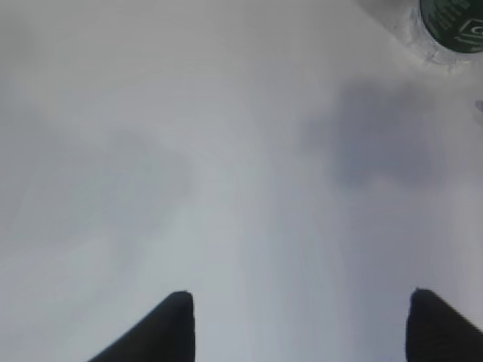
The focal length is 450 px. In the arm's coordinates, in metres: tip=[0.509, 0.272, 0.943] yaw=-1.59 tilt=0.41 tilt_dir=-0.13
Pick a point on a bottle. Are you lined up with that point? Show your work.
Bottle: pixel (449, 31)
Where the gripper would land: (283, 264)
Gap right in the image ≈ 0.094 m
Gap up in the image ≈ 0.140 m
Image right, in the arm's axes = (cos(yaw), sin(yaw)) = (cos(-1.59), sin(-1.59)) = (-0.019, -1.000)
Image up, in the arm's axes = (-sin(yaw), cos(yaw)) = (1.000, -0.019)
Move = gap right × image right + gap up × image up = 0.094 × (-0.019, -1.000) + 0.140 × (1.000, -0.019) = (0.138, -0.097) m
New position = tip + move = (0.509, 0.272) + (0.138, -0.097) = (0.647, 0.175) m
Distance to move = √(0.138² + (-0.097)²) = 0.169 m
Lined up (within 0.02 m)? 0.169 ≥ 0.02, so no
